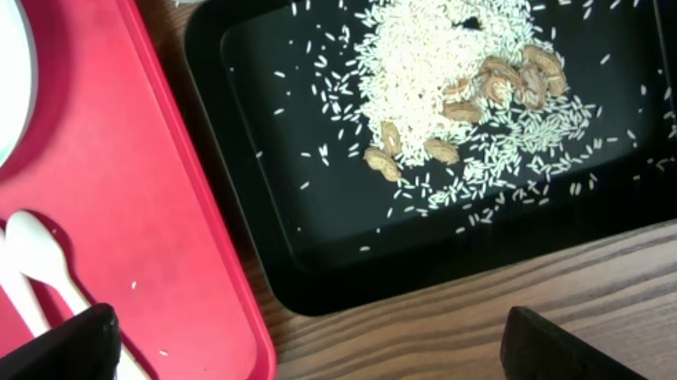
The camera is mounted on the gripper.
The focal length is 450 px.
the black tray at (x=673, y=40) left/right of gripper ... right
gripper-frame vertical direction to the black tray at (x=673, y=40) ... up
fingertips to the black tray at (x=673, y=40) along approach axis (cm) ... 18.4
